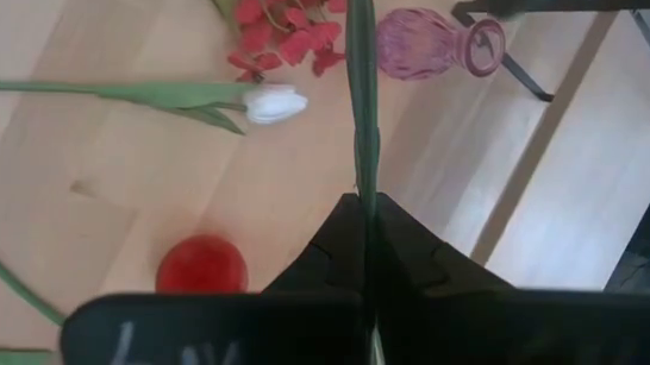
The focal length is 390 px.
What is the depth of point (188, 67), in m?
0.27
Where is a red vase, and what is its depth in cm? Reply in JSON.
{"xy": [202, 265], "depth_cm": 28.2}
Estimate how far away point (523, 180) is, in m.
0.27
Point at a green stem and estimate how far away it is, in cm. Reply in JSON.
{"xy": [47, 312], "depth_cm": 26.9}
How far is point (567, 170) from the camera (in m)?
0.27
